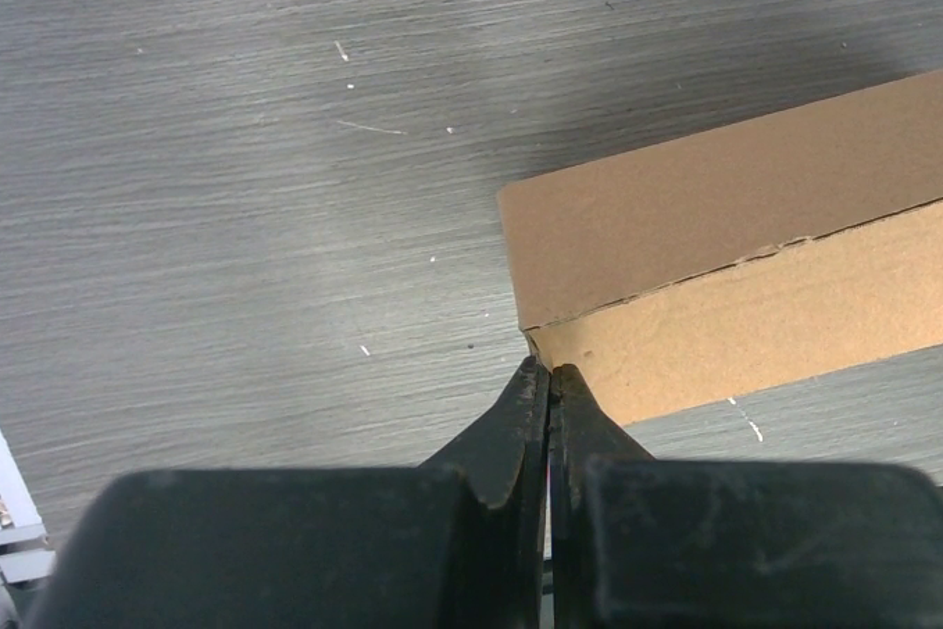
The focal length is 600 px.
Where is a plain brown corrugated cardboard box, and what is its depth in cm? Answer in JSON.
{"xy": [906, 215], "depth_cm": 15.6}
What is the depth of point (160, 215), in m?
0.327
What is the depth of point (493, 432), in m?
0.094
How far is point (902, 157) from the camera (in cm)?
16.3
